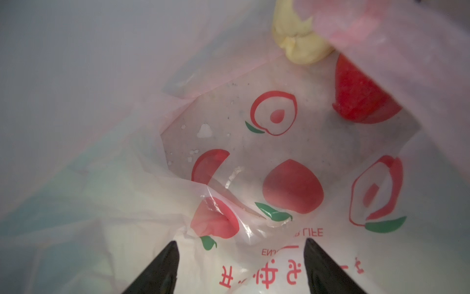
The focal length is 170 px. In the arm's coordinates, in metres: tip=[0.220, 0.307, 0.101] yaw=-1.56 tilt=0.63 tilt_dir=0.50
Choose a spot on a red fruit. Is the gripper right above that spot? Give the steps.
Red fruit: pixel (292, 190)
Going straight down, the gripper lands at: (264, 209)
Error right in the picture ≈ 0.030 m
Error up in the picture ≈ 0.021 m
Picture right, in the arm's axes = (cos(yaw), sin(yaw)) = (cos(-1.56), sin(-1.56)) = (0.011, -1.000)
Picture up, in the arm's axes = (-sin(yaw), cos(yaw)) = (1.000, 0.011)
Move = error right × picture right + error up × picture up = 0.030 × (0.011, -1.000) + 0.021 × (1.000, 0.011) = (0.021, -0.030) m
New position = tip + move = (0.220, 0.307) + (0.021, -0.030) = (0.241, 0.277) m
Distance to move = √(0.021² + (-0.030)²) = 0.037 m
Lined up (within 0.02 m)? 0.037 ≥ 0.02, so no
